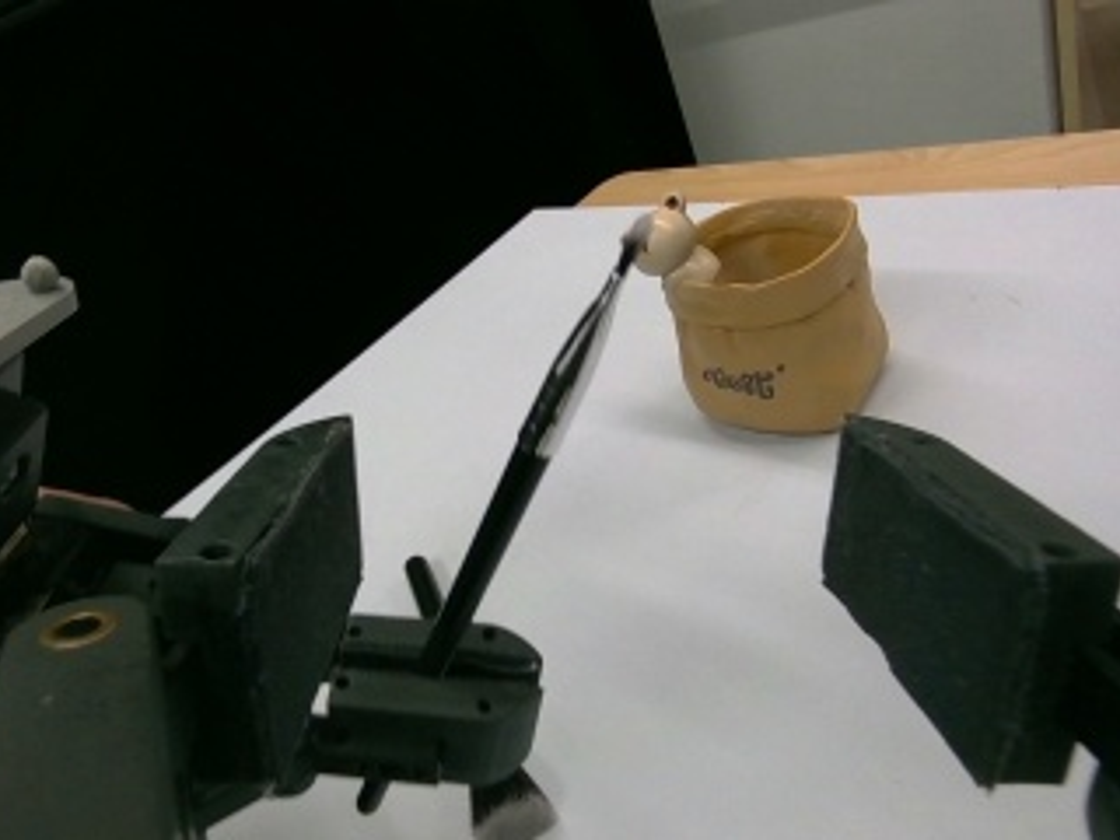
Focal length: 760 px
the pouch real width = 75 mm
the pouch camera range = 282 mm
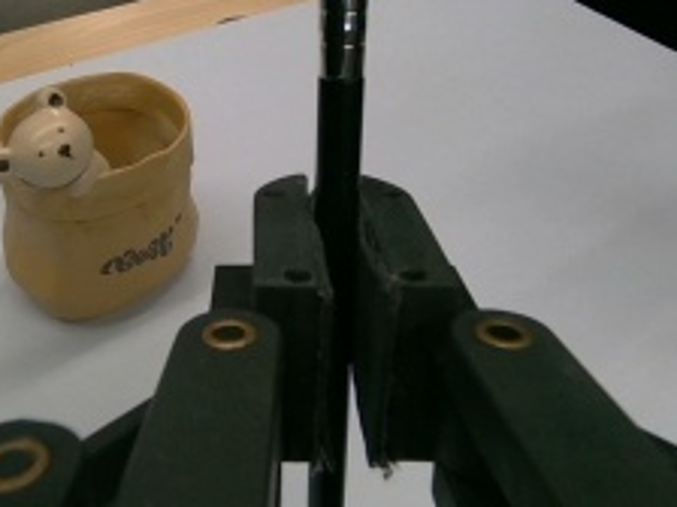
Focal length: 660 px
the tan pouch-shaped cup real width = 71 mm
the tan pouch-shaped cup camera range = 238 mm
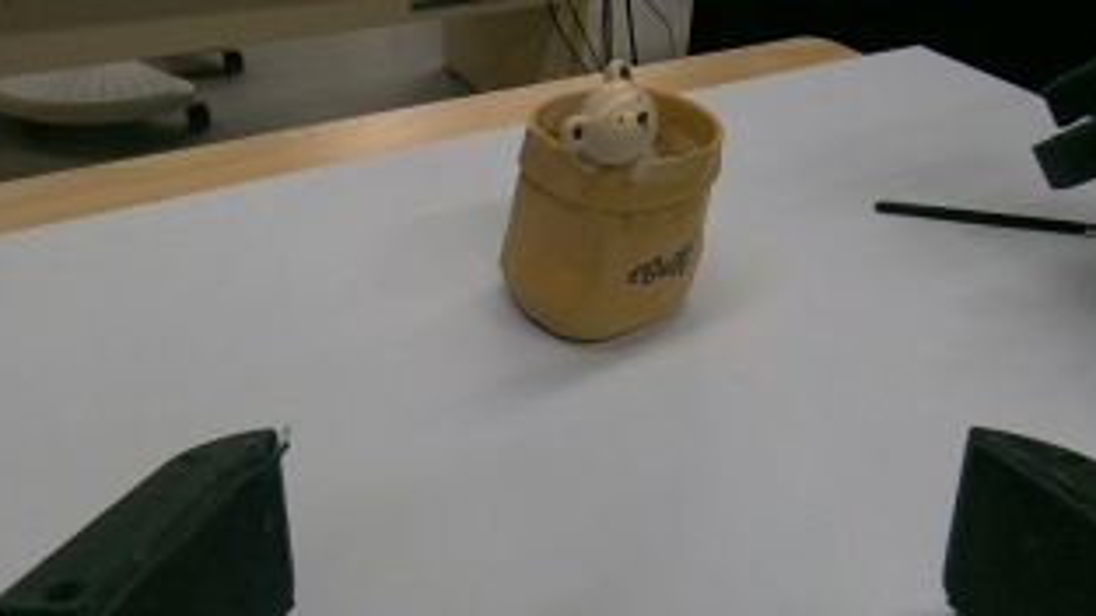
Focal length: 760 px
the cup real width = 73 mm
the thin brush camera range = 413 mm
